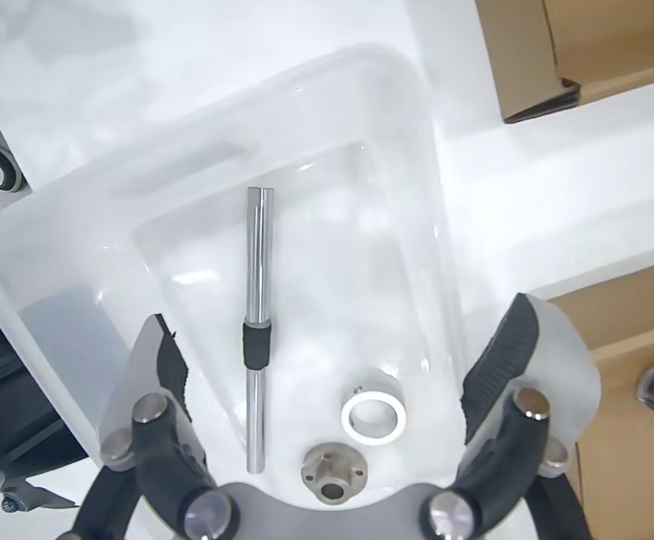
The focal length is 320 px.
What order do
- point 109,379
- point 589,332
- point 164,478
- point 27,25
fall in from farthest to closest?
point 109,379 > point 27,25 > point 589,332 > point 164,478

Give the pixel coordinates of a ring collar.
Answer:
[373,393]

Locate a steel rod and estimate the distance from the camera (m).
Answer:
(256, 262), 0.228 m

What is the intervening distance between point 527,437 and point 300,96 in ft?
0.653

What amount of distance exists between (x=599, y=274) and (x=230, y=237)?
25.3 cm

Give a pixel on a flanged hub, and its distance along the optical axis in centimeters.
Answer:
(332,473), 25.1 centimeters

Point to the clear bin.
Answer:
[207, 112]

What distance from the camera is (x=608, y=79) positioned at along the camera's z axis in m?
0.110

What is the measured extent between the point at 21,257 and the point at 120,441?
253 mm

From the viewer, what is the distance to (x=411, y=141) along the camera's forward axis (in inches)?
7.62

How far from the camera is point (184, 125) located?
20.7 cm

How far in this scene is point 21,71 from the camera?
0.675ft

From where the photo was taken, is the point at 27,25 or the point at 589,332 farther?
the point at 27,25

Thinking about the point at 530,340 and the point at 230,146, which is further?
the point at 230,146

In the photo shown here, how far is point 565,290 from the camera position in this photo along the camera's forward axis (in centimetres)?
20.6

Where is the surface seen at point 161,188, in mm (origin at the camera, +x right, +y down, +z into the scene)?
(-112, -53, 220)

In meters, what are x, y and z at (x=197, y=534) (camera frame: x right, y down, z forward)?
(-0.023, 0.045, 0.054)

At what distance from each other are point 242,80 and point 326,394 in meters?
0.227

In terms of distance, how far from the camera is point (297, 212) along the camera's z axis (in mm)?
216

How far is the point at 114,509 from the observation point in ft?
0.236

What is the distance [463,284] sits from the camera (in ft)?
0.707
